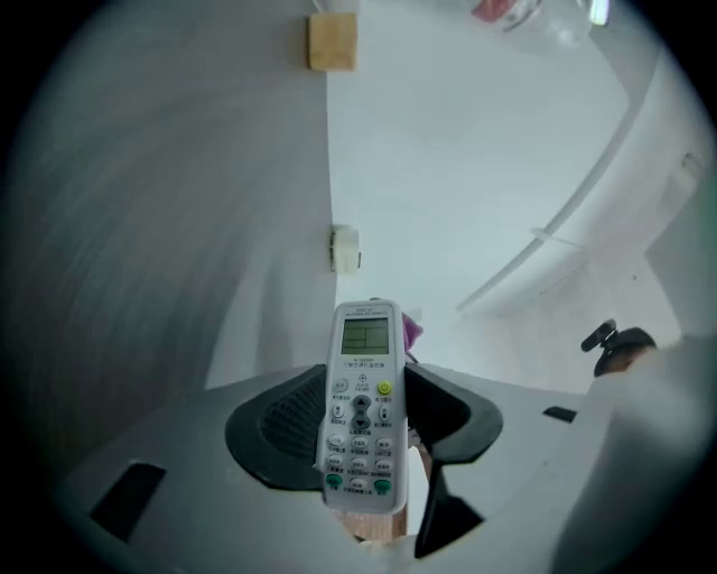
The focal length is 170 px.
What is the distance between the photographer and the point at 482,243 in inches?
36.53

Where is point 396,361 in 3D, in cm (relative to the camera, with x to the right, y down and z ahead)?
(2.1, 4.7, 9.6)

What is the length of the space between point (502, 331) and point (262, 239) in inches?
118.65

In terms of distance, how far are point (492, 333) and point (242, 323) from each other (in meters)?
2.807

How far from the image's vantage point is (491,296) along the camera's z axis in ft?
5.029

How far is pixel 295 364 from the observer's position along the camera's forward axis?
27.8cm

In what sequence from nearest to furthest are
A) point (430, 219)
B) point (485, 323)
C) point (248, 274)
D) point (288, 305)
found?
1. point (248, 274)
2. point (288, 305)
3. point (430, 219)
4. point (485, 323)

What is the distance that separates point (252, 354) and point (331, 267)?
2.209ft

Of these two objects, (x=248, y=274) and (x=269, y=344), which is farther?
(x=269, y=344)

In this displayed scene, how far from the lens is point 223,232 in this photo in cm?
10.2

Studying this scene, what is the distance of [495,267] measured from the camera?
3.790ft

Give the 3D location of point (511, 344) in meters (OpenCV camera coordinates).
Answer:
(2.265, 0.919, 1.989)

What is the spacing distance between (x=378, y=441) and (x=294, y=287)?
255 mm

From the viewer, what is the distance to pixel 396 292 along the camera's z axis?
1.438 meters

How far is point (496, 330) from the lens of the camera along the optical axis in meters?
2.052

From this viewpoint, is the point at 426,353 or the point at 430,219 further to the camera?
the point at 426,353

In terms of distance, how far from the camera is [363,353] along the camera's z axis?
100mm

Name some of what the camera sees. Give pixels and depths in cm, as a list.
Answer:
- remote control (361,410): 8.2 cm
